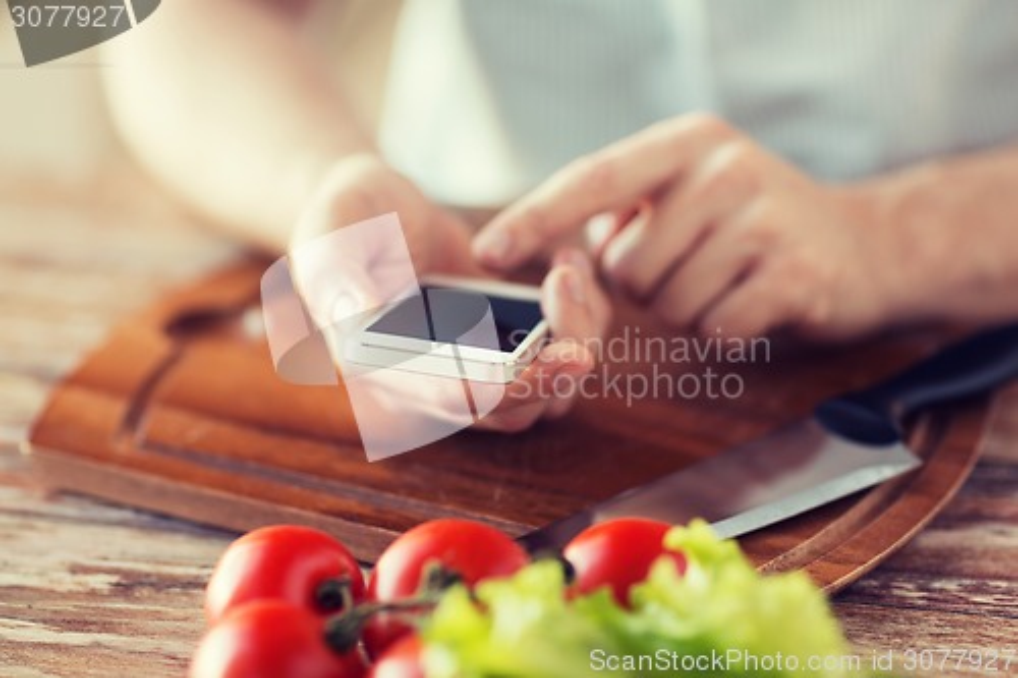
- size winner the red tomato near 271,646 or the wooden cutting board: the wooden cutting board
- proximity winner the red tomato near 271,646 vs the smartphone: the red tomato
